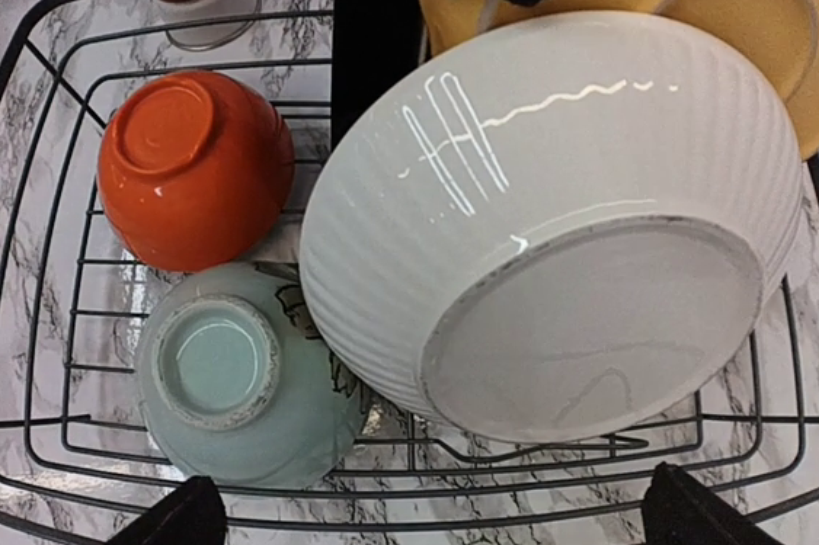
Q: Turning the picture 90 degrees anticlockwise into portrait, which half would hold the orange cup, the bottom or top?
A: Bottom.
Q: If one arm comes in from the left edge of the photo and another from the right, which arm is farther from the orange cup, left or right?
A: Right.
